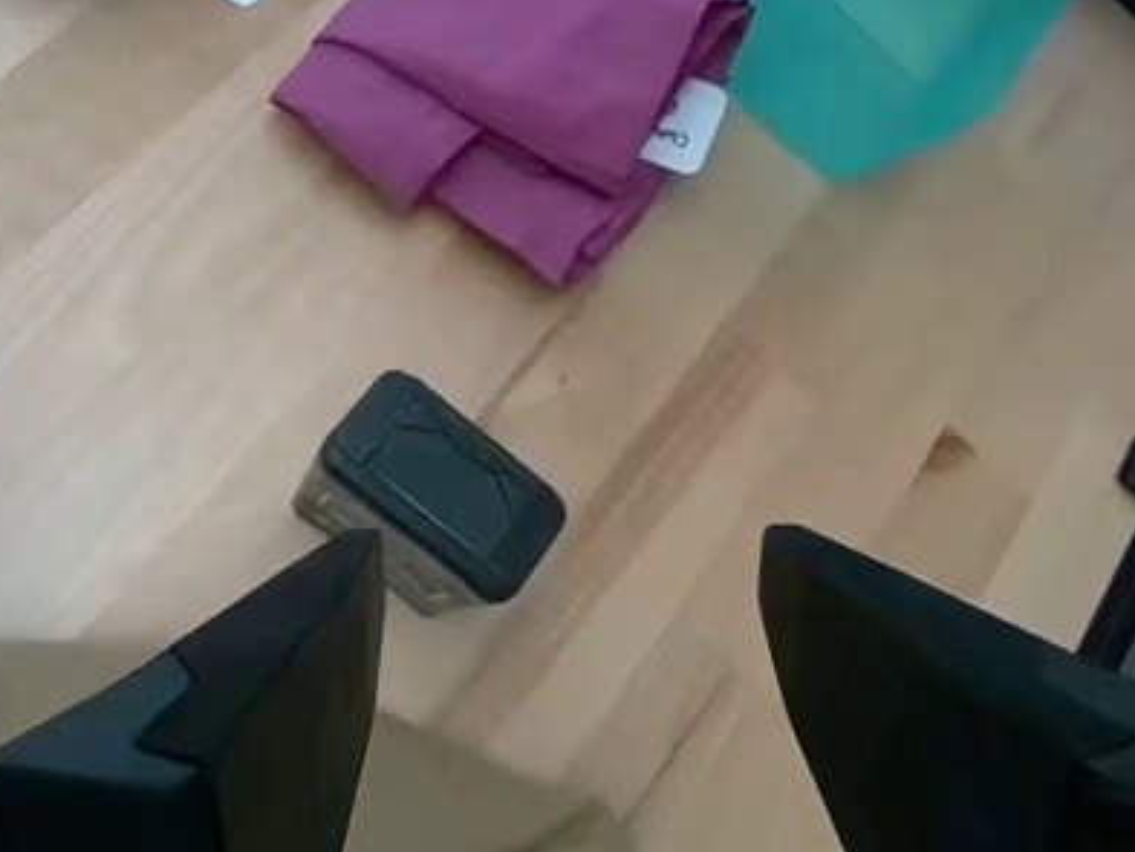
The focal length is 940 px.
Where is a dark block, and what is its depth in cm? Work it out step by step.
Position in the image: (428, 486)
Endpoints: (336, 428), (524, 582)
Apparent span = sqrt((524 - 336)^2 + (582 - 428)^2) = 243 px
Actual span: about 5.7 cm
Depth = focal length * actual span / apparent span = 940 * 5.7 / 243 = 22.0 cm
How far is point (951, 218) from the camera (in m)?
0.39
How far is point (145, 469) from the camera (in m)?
0.28
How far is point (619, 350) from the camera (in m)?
0.33
